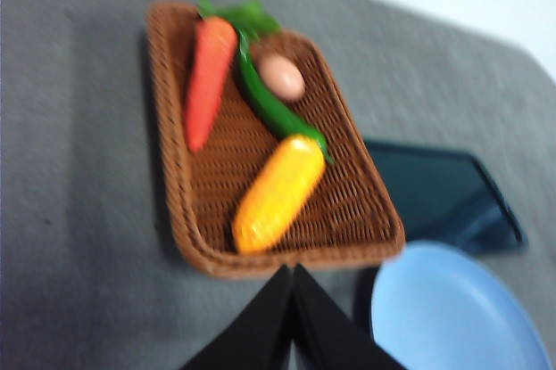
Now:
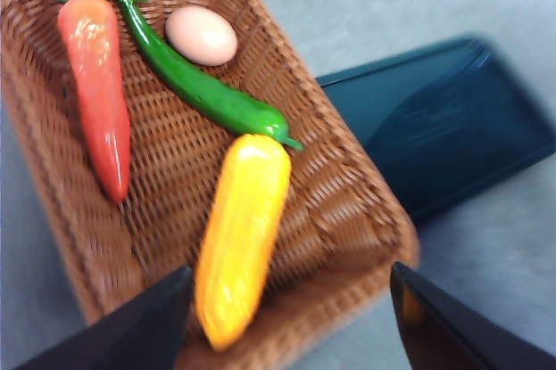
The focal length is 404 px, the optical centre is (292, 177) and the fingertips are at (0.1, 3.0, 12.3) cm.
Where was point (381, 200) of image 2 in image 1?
[385, 208]
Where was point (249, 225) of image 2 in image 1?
[289, 185]
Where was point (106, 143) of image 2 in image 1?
[201, 110]
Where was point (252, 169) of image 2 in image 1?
[299, 154]
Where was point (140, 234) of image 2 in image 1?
[199, 179]
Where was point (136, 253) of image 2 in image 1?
[193, 188]
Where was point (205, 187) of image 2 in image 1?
[253, 167]
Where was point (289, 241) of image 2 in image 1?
[303, 226]
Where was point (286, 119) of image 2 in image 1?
[326, 139]
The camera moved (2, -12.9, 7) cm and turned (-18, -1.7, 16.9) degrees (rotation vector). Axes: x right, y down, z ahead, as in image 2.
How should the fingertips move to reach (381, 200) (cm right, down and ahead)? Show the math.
In image 1: (385, 208)
Lens distortion: small
Without the rotation = (385, 208) rotated by (18, 1.7, -16.9) degrees = (387, 49)
Parallax in y = 49 - 200 = -151 px
Pixels from centre = 49 - 177 = -128 px
Depth = (focal length * move down - pixels from centre * move ahead) / parallax = (404 * (-12.9) - (-128) * 7) / (-151) = (-5211.6 - (-896)) / (-151) = -4315.6 / (-151) = 28.6 cm
Right of the camera = (x - centre x) * depth / focal length = (381 - 292) * 28.6 / 404 = 6.3 cm
Down from the camera = (y - centre y) * depth / focal length = (200 - 177) * 28.6 / 404 = 1.6 cm
From the fingertips = (right, down, depth) - fingertips = (6.3, 1.6, 28.6) - (0.1, 3.0, 12.3) = (6.2, -1.4, 16.3) cm
Between the fingers? no
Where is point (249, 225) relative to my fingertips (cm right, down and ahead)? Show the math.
In image 1: (289, 185)
Lens distortion: small
Without the rotation = (289, 185) rotated by (18, 1.7, -16.9) degrees = (284, 55)
Parallax in y = 55 - 225 = -170 px
Pixels from centre = 55 - 177 = -122 px
Depth = (focal length * move down - pixels from centre * move ahead) / parallax = (404 * (-12.9) - (-122) * 7) / (-170) = (-5211.6 - (-854)) / (-170) = -4357.6 / (-170) = 25.6 cm
Right of the camera = (x - centre x) * depth / focal length = (249 - 292) * 25.6 / 404 = -2.7 cm
Down from the camera = (y - centre y) * depth / focal length = (225 - 177) * 25.6 / 404 = 3.0 cm
From the fingertips = (right, down, depth) - fingertips = (-2.7, 3.0, 25.6) - (0.1, 3.0, 12.3) = (-2.8, 0.0, 13.3) cm
Between the fingers? no
